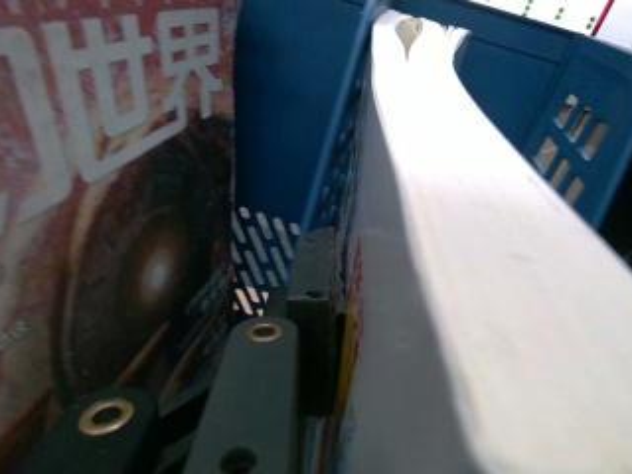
Query: Estimate the extra distance from the camera to the spot at (162,162) compared with the spot at (48,214). In centimetres, please.
Result: That's about 4.4 centimeters.
Query: Find the depth of the spot at (538,66). In centimetres, please.
Result: Looks like 18.5 centimeters.
Query: What depth does the camera see the spot at (334,40) at (centimetres)?
Result: Estimated at 20.1 centimeters.
Query: Check whether the distance from the camera to the spot at (160,168) exceeds 30 centimeters.
Result: no
Query: How far away from the viewer does the spot at (147,346) sit (centimetres)?
Result: 17.1 centimeters.
Query: the spot at (24,427) further than 5 centimeters from cam
Result: yes
